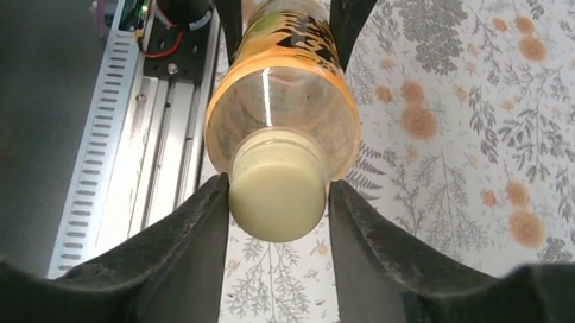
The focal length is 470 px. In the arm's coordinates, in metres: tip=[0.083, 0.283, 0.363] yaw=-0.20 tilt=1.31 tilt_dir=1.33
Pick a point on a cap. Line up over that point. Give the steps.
Cap: pixel (277, 187)
Spot straight below the gripper: (278, 188)
Offset right in the image ≈ -0.002 m
Offset up in the image ≈ -0.001 m
Image right, in the arm's axes = (cos(yaw), sin(yaw)) = (cos(-0.20), sin(-0.20)) = (0.980, -0.199)
Image up, in the arm's axes = (-sin(yaw), cos(yaw)) = (0.199, 0.980)
Move = offset right · image right + offset up · image up = -0.002 · (0.980, -0.199) + (-0.001) · (0.199, 0.980) = (-0.002, -0.001) m
Goal = tip + move = (0.083, 0.283) + (-0.002, -0.001) = (0.081, 0.282) m
Length of the move = √((-0.002)² + (-0.001)²) = 0.002 m
Lined up before the move (within 0.02 m)? 0.002 < 0.02, so yes
